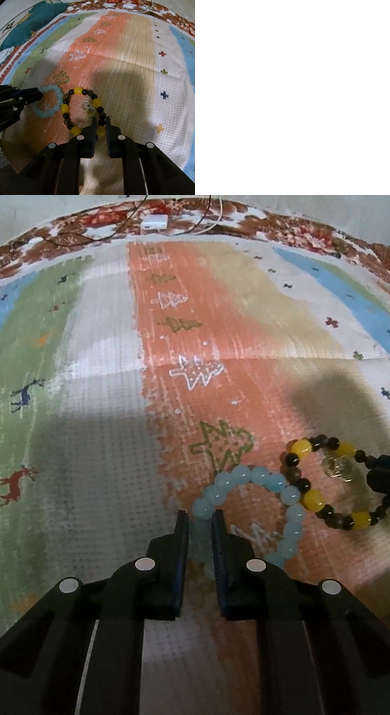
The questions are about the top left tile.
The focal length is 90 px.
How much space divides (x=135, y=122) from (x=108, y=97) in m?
0.06

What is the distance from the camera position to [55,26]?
33.8 cm

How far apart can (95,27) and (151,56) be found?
21.3cm

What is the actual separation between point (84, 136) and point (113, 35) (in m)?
0.26

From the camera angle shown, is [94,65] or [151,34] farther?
[151,34]

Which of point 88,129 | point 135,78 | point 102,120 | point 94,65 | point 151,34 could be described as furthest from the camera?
point 151,34

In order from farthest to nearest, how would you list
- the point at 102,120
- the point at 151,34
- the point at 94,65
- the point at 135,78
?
the point at 151,34, the point at 94,65, the point at 135,78, the point at 102,120

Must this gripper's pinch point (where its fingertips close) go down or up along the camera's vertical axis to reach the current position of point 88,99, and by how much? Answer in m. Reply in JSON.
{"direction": "up", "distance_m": 0.034}

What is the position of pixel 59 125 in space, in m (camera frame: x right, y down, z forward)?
(-0.059, 0.043, 0.131)

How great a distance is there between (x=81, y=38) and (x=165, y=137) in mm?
297

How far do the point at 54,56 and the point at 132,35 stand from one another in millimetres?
225

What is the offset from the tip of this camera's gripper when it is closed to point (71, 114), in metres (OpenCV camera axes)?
(-0.048, -0.011, 0.007)

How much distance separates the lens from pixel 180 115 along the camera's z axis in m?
0.10

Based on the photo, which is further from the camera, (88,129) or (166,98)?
(166,98)

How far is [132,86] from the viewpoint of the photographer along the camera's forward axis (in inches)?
5.58

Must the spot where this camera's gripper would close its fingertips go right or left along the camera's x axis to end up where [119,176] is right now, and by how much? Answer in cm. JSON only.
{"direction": "right", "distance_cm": 2.0}

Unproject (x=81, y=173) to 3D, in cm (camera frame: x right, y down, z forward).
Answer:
(-2.4, 10.8, 9.7)

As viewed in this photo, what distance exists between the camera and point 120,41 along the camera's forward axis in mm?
199

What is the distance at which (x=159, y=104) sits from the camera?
0.12 m

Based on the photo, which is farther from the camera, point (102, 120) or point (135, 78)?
point (135, 78)

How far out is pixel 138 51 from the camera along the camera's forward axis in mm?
176

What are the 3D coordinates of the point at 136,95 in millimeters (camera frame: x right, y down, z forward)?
(60, -3, 135)

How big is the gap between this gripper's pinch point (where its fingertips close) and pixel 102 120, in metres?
0.009

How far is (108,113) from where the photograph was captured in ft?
0.43

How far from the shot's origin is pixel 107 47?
0.19 metres

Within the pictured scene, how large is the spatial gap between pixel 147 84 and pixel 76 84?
12.2cm

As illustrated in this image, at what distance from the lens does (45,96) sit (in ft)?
0.51
